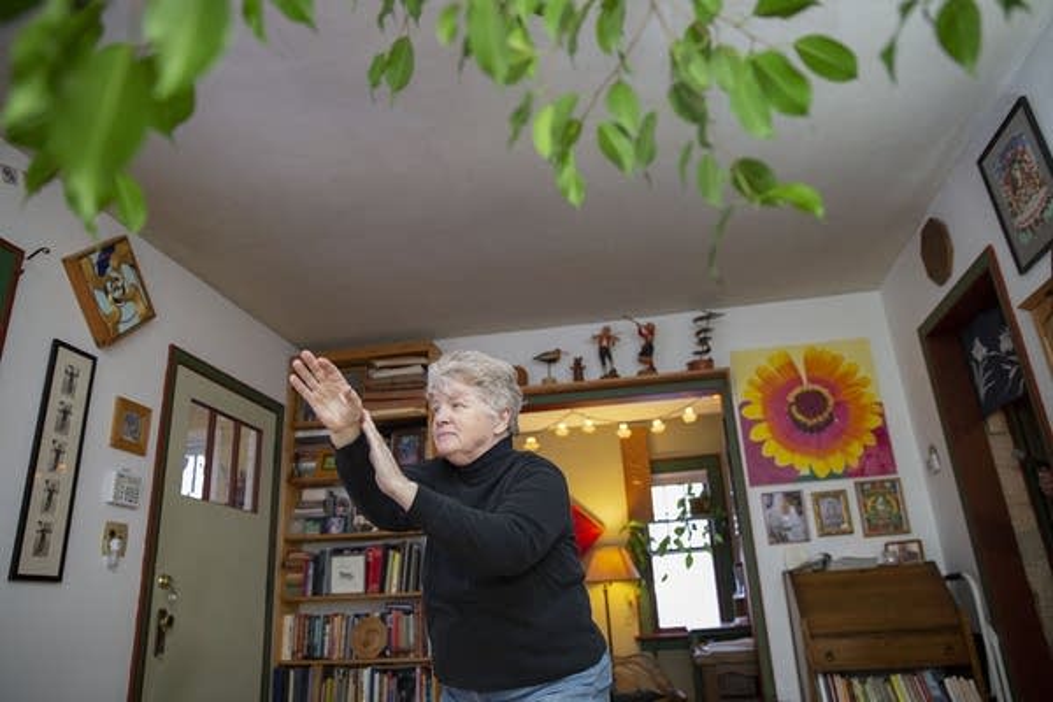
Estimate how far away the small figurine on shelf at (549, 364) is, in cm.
466.4
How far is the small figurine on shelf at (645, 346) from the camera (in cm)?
455.5
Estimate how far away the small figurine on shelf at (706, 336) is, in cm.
455.3
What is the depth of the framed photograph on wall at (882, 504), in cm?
414.5
